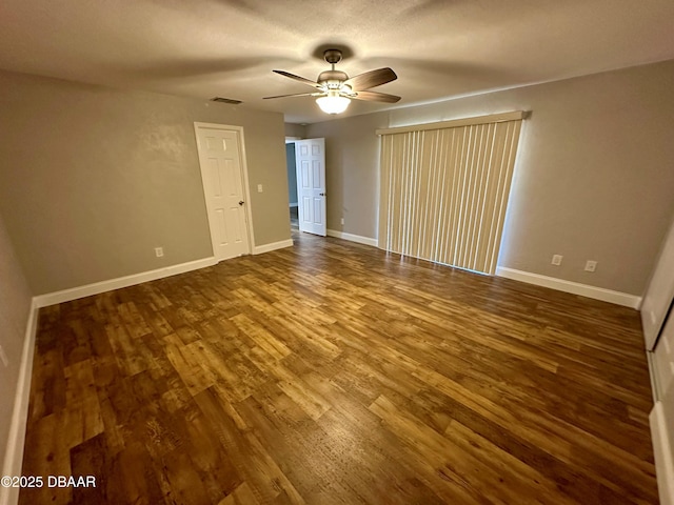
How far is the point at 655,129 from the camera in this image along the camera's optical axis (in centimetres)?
248

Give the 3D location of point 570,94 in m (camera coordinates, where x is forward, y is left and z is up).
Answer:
(2.82, -2.43, 1.65)

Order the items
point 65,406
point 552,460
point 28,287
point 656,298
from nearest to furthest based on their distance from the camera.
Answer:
point 552,460, point 65,406, point 656,298, point 28,287

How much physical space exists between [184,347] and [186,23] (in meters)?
2.34

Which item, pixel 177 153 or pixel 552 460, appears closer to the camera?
pixel 552 460

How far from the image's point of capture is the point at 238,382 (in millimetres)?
1919

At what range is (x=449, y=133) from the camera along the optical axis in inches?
146

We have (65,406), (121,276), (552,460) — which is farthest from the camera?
(121,276)

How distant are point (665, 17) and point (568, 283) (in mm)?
2492

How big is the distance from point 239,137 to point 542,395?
15.0ft

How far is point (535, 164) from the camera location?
10.4 feet

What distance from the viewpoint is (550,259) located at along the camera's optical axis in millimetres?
3273

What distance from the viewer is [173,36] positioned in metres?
1.86

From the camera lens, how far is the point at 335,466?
138cm

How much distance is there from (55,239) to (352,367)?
3.45 m

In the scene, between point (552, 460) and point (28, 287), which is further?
point (28, 287)

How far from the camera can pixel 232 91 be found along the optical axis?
10.5 ft

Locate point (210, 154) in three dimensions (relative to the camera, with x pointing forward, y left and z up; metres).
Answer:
(3.90, 1.82, 1.42)

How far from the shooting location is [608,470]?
1.34 meters

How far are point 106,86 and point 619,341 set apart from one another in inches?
222

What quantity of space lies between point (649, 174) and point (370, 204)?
3.42 m

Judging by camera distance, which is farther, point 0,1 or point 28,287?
point 28,287

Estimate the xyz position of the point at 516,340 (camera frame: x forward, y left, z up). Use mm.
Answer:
(2357, -1562, -765)
